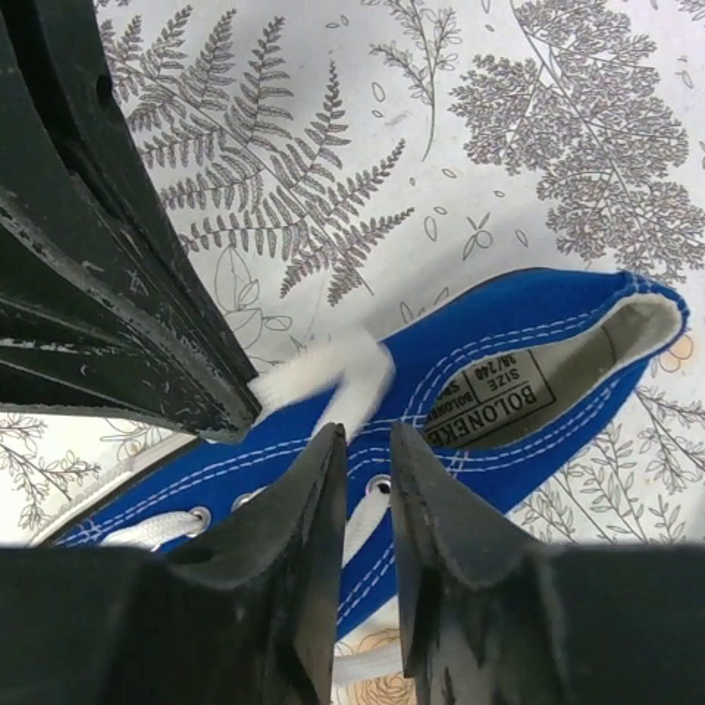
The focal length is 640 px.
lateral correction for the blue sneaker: Right
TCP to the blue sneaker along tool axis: 0.058 meters
